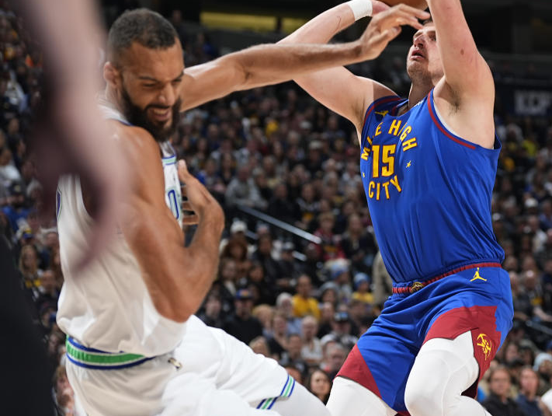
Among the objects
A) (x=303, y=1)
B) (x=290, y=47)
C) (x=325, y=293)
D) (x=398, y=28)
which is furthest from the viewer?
(x=303, y=1)

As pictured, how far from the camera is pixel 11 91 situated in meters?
11.9

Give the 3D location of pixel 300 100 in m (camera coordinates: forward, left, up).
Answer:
(19.31, -0.54, 2.32)

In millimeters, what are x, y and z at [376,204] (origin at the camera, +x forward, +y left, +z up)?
(4595, -517, 16)

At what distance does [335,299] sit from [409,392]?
7836mm

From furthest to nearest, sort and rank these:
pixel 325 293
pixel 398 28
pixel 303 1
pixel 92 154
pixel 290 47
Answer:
pixel 303 1, pixel 325 293, pixel 398 28, pixel 290 47, pixel 92 154

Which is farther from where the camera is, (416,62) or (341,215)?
(341,215)

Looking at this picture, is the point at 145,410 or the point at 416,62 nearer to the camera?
the point at 145,410

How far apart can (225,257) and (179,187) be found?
27.3ft

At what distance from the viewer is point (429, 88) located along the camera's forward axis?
15.8ft

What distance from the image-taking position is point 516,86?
22.2 metres

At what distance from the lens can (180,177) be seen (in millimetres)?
2790

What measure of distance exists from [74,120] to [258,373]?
7.44ft

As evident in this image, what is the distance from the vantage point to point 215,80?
347cm

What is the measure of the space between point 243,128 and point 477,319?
12.8m

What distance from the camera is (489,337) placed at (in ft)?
13.4

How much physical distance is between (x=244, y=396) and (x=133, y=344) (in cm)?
51

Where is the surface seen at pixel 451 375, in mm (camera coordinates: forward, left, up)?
(3874, -762, -728)

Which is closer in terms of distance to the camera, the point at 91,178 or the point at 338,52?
the point at 91,178

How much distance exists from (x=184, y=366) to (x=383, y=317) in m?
1.64

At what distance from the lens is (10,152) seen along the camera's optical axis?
11.7 meters

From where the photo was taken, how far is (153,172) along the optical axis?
276 centimetres

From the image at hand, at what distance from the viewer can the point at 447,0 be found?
4.15 meters
